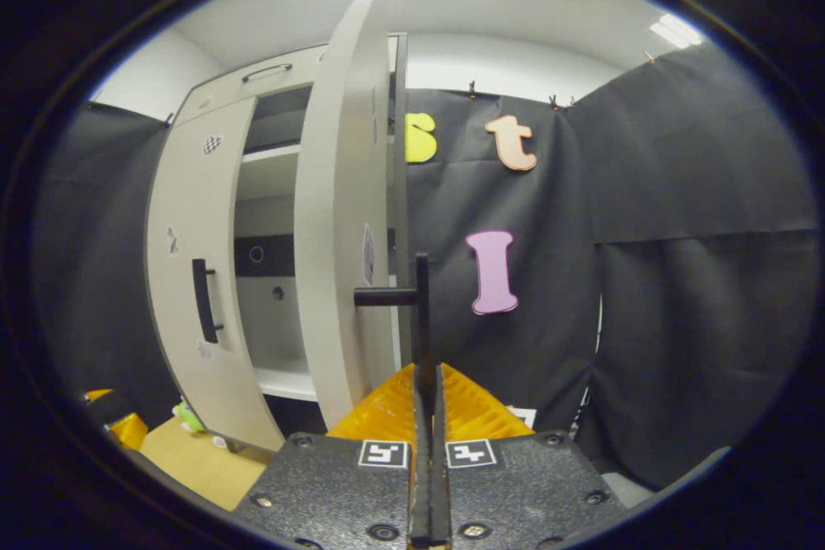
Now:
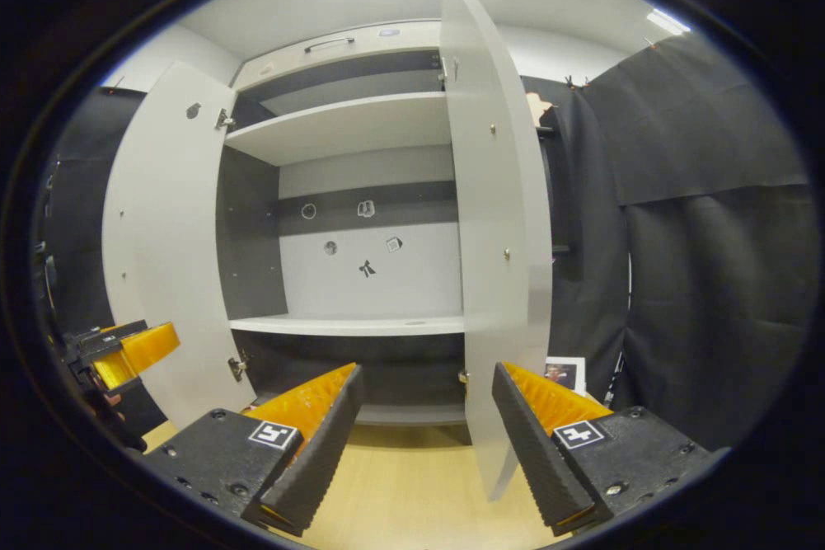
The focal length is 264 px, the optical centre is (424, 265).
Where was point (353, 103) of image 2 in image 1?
[276, 154]
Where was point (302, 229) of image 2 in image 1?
[250, 272]
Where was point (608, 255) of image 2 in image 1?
[578, 295]
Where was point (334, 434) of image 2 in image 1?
on the gripper
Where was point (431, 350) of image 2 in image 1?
hidden
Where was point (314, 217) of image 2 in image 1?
[261, 260]
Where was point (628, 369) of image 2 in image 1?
[595, 406]
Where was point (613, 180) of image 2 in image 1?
[590, 215]
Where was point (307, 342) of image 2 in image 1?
hidden
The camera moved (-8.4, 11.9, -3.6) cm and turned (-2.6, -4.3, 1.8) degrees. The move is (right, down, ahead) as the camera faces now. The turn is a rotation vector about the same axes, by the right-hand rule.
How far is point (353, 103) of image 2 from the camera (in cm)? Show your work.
In image 1: (276, 154)
Lens distortion: too large to triangulate
Depth ≈ 37.0 cm
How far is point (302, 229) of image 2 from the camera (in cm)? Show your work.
In image 1: (250, 272)
Lens distortion: too large to triangulate
Depth ≈ 67.5 cm
